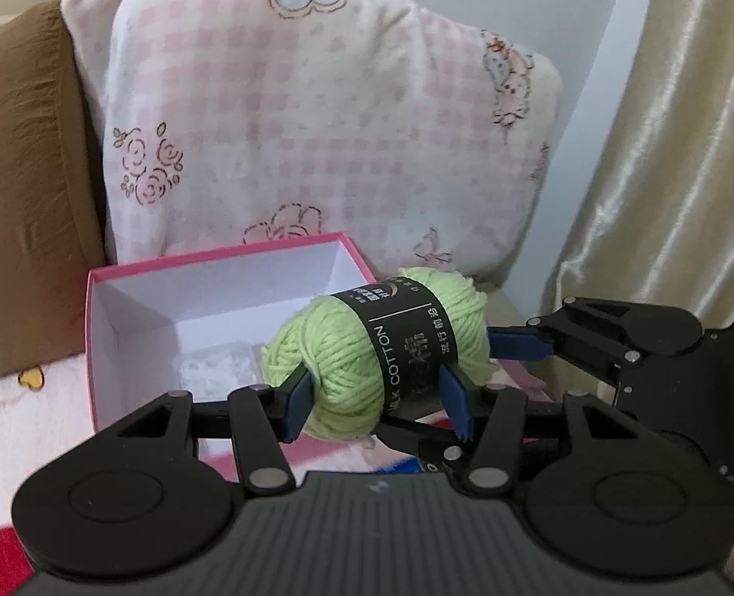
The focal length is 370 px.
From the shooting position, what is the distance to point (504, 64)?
1.250 feet

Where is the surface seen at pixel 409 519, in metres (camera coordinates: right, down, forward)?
(0.006, 0.035, 0.051)

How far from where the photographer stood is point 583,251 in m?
0.591

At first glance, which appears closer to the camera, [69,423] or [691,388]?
[691,388]

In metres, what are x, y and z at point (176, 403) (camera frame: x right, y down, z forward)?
(-0.050, 0.028, 0.086)

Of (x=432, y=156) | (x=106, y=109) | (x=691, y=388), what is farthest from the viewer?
(x=432, y=156)

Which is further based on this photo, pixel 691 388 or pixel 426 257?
pixel 426 257

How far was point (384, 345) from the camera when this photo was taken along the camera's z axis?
0.146 m

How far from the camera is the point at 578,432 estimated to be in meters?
0.070

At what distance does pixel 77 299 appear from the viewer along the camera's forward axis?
29.4 cm

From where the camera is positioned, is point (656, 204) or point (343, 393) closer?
point (343, 393)

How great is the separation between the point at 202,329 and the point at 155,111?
0.251 meters

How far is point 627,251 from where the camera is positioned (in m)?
0.565

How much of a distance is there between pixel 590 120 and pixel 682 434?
0.840 metres

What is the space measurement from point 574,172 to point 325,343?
0.846 metres

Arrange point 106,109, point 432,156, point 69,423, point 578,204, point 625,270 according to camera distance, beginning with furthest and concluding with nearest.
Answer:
point 578,204 → point 625,270 → point 432,156 → point 69,423 → point 106,109

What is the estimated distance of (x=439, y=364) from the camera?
0.498 feet

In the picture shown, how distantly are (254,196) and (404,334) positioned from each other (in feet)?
0.881

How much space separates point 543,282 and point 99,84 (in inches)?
38.12

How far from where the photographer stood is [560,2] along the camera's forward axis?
475mm

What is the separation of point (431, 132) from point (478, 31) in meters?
0.150

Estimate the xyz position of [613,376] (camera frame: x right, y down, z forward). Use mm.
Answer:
(110, 36, 139)

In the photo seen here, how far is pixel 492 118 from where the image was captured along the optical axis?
416 millimetres
